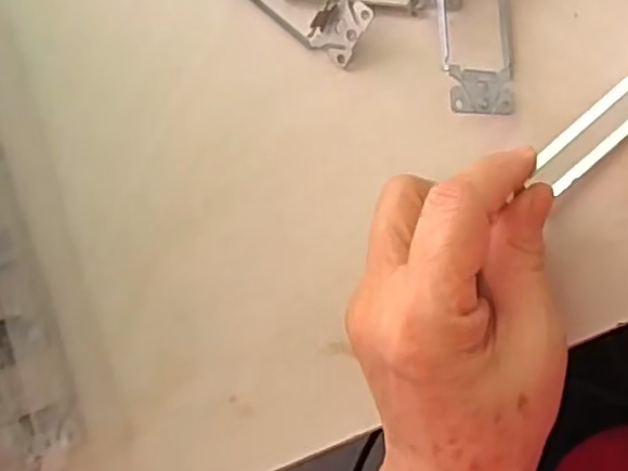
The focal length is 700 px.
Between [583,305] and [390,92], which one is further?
[390,92]

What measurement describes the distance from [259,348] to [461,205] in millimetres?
138

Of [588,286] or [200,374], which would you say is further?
[200,374]

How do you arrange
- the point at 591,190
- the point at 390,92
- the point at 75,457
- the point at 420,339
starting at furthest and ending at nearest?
the point at 75,457
the point at 390,92
the point at 591,190
the point at 420,339

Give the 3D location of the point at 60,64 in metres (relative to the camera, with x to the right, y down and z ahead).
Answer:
(-0.123, -0.086, 0.372)

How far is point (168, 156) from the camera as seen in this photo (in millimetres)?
356

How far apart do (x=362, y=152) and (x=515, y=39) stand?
8.9 centimetres

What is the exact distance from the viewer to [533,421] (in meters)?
0.25

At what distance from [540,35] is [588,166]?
0.211 ft

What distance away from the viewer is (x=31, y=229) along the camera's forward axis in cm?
37.5

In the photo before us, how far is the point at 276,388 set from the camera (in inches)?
13.43

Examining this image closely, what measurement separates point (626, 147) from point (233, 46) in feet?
0.63

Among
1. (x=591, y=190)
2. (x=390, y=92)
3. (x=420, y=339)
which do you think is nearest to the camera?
(x=420, y=339)

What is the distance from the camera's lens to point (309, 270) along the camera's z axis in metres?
0.34

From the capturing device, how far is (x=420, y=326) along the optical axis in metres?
0.24

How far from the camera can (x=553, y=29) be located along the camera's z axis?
298mm

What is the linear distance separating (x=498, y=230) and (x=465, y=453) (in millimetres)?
80

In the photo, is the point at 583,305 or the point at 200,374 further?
the point at 200,374

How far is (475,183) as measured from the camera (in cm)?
24.6

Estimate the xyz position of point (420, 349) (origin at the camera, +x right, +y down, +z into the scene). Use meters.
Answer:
(0.036, 0.037, 0.239)

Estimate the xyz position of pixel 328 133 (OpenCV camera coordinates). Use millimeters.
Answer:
(7, -48, 333)

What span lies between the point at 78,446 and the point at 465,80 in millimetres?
238

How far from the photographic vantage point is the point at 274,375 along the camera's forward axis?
0.34 metres
